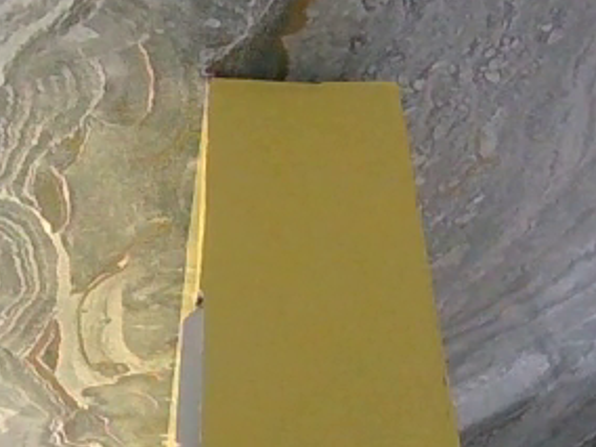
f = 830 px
- Please report the distance between the lens and the surface at x=40, y=137.
- Roughly 13.2 centimeters.
- Please report the distance between the lens and the surface at x=45, y=412.
- Roughly 20.3 centimeters.
- Please report the distance between the lens and the surface at x=357, y=410.
- Roughly 9.5 centimeters.
- Please report the distance between the lens and the surface at x=110, y=429.
- Roughly 22.2 centimeters.
- Please report the distance between the lens and the surface at x=108, y=17.
- Roughly 11.8 centimeters.
